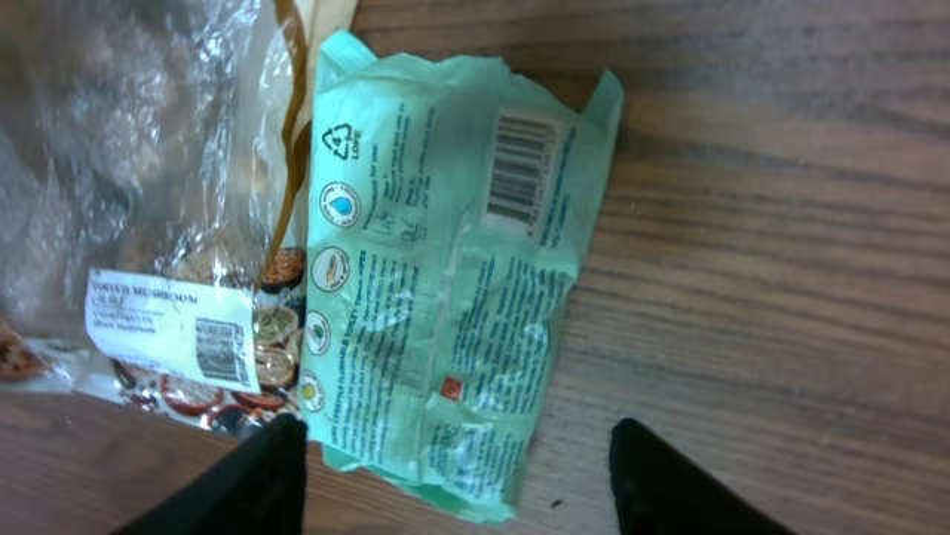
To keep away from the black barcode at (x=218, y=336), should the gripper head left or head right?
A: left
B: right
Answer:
B
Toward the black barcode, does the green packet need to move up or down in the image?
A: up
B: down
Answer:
B
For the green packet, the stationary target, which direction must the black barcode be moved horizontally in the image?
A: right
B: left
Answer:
A
